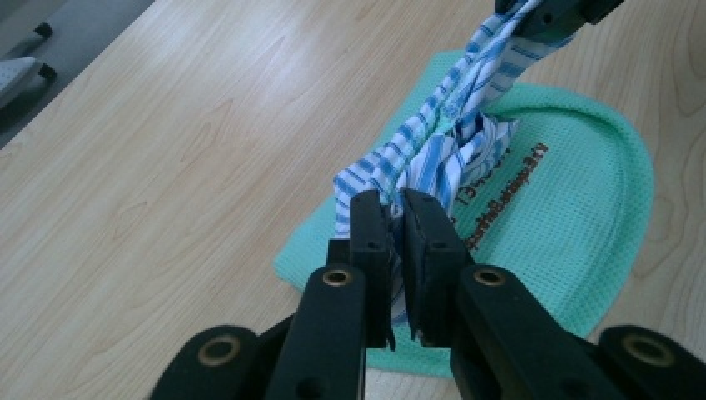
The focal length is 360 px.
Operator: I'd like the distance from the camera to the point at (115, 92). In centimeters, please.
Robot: 31.7 cm
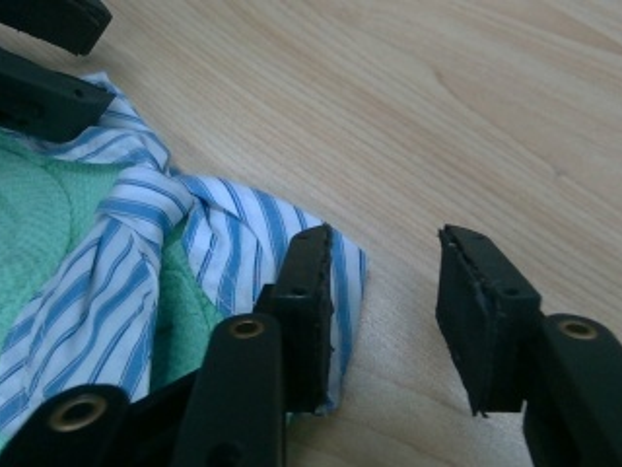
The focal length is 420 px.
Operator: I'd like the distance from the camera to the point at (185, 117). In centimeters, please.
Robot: 15.7 cm
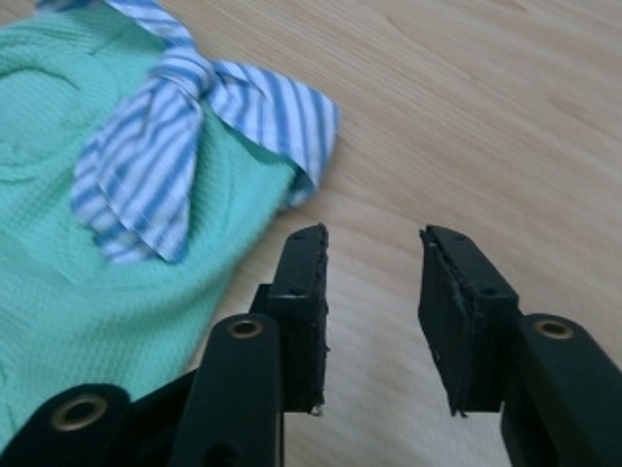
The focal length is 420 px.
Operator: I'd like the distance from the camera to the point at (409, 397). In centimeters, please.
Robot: 12.8 cm
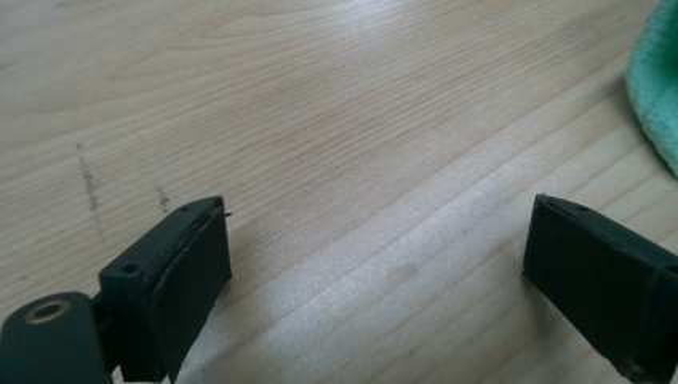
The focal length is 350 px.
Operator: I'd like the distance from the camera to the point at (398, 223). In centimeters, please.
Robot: 10.5 cm
